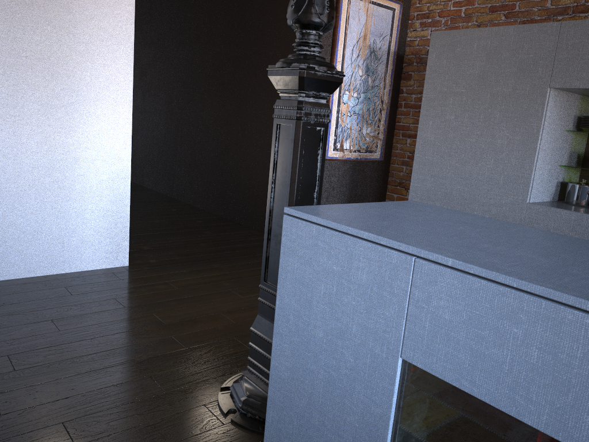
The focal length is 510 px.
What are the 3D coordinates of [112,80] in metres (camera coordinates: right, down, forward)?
(-1.14, -0.89, 3.18)

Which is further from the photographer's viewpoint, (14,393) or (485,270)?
(14,393)

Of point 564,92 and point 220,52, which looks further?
point 220,52

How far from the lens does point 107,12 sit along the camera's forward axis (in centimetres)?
308

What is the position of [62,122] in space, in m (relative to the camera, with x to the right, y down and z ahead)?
(-1.39, -0.61, 3.05)

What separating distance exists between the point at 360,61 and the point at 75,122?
95.9 inches

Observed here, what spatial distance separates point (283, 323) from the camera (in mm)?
1549

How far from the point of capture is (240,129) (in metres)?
5.04

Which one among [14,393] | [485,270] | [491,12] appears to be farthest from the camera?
[491,12]

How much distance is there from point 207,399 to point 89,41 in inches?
88.5

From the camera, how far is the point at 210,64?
5399mm

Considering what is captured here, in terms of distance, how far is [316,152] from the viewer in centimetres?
179

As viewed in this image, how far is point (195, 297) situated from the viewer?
3037 mm

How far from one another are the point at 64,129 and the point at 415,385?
2.68 meters

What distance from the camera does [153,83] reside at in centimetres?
648

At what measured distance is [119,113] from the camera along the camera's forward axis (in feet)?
10.7

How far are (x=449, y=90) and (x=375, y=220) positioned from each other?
8.49ft

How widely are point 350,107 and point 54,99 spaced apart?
2396 mm

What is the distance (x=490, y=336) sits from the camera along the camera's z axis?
1.02 meters

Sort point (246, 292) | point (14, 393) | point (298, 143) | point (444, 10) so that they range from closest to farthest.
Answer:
point (298, 143) → point (14, 393) → point (246, 292) → point (444, 10)

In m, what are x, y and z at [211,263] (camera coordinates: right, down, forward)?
(-0.61, 0.29, 3.73)

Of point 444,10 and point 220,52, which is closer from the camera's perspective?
point 444,10

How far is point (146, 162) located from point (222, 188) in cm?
195
